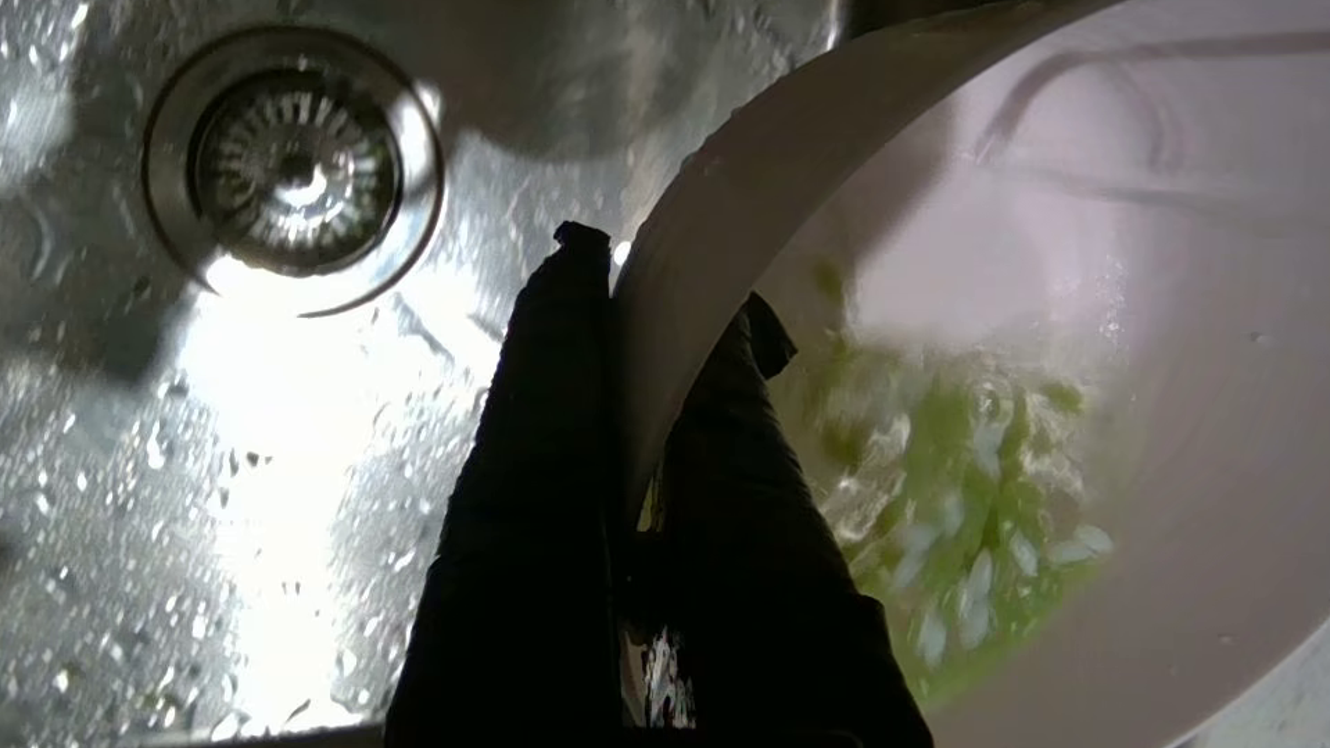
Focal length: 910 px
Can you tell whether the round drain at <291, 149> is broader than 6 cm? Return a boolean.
true
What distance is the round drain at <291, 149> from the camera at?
about 37.9 cm
